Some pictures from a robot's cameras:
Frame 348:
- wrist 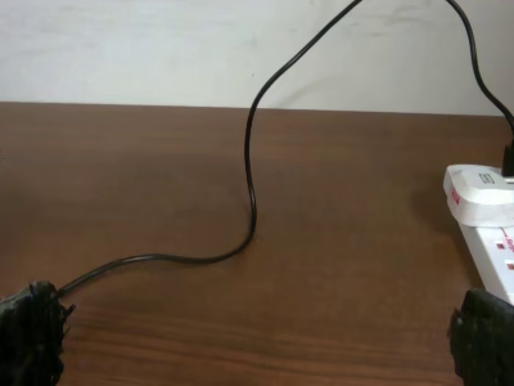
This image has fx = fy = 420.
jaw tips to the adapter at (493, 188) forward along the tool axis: 8.8 in
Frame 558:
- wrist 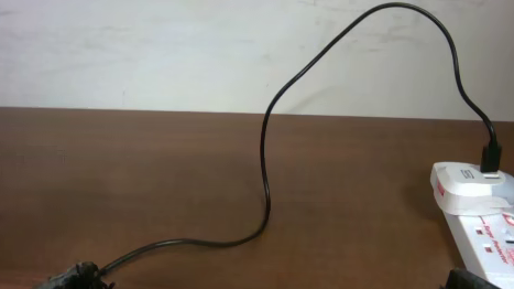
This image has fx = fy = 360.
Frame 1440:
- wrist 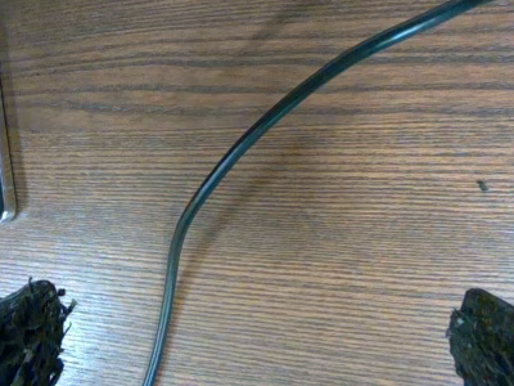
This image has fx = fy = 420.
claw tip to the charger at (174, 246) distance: 3.2 in
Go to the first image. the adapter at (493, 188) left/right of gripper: right
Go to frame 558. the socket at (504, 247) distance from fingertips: 10.9 in
